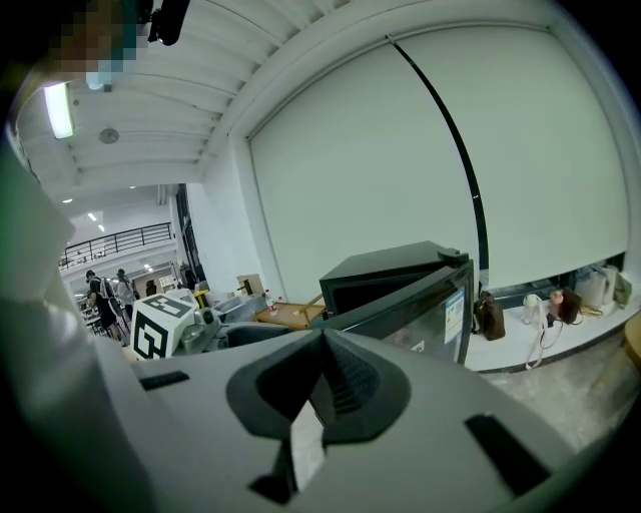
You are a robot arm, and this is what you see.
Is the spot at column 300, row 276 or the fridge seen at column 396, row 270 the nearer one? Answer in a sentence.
Of the spot at column 300, row 276 and the fridge seen at column 396, row 270, the lower depth value goes to the fridge seen at column 396, row 270.

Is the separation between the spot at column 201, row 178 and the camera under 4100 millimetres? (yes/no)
yes

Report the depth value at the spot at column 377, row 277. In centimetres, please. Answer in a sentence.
From the viewpoint of this photo, the spot at column 377, row 277 is 37.8 centimetres away.

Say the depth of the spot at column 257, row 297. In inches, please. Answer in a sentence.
The estimated depth of the spot at column 257, row 297 from the camera is 54.6 inches.

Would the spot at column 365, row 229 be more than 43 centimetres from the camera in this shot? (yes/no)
yes

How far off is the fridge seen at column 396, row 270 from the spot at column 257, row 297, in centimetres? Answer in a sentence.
The segment joining the spot at column 257, row 297 and the fridge seen at column 396, row 270 has a length of 137.4 centimetres.

